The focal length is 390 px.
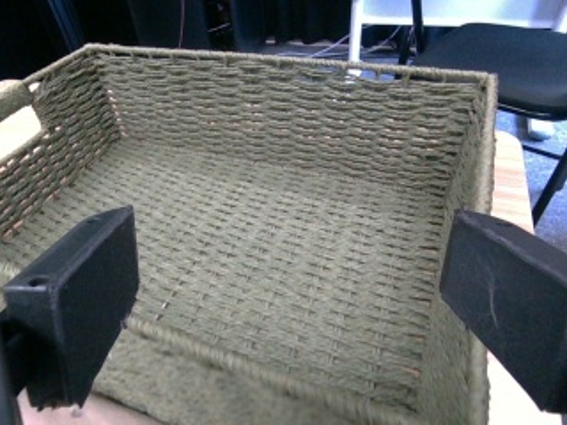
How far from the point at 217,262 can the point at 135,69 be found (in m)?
0.222

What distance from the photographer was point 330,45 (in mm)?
2133

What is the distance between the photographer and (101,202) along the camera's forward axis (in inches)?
14.87

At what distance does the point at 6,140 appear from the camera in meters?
0.483

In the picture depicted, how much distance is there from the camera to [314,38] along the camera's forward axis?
2.170 meters

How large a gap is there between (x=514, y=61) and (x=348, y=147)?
0.802 metres

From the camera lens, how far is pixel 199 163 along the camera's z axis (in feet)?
1.370

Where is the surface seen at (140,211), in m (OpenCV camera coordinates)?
(-0.141, -0.001, 0.368)

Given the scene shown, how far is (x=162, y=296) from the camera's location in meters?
0.297

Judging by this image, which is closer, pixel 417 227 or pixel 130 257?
pixel 130 257

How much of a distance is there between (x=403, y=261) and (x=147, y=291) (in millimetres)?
205

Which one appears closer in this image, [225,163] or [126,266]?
[126,266]

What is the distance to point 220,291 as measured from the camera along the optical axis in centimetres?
29.9

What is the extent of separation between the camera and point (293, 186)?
1.258 feet

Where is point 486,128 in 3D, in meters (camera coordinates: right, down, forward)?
(0.117, -0.049, 0.232)

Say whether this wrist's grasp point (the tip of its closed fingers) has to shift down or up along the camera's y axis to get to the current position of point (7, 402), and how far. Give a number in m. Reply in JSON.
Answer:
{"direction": "down", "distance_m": 0.017}

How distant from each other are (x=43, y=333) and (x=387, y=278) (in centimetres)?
27.1

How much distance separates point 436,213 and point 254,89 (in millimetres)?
196

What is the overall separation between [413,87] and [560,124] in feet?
4.955

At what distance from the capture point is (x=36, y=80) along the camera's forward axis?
33.8 cm

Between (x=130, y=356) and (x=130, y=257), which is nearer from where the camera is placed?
(x=130, y=257)

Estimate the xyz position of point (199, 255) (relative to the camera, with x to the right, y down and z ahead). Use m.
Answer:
(-0.072, 0.037, 0.325)

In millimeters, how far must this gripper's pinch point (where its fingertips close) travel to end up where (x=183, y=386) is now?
102

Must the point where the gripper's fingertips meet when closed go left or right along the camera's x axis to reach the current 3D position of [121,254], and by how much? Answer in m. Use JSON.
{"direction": "left", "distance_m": 0.035}

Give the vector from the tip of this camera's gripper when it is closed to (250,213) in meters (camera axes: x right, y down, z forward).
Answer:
(-0.031, -0.006, 0.248)

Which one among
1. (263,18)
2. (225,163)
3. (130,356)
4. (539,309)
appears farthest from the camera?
(263,18)

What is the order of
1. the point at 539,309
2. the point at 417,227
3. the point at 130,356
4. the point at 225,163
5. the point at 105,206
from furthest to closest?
the point at 225,163, the point at 105,206, the point at 417,227, the point at 130,356, the point at 539,309
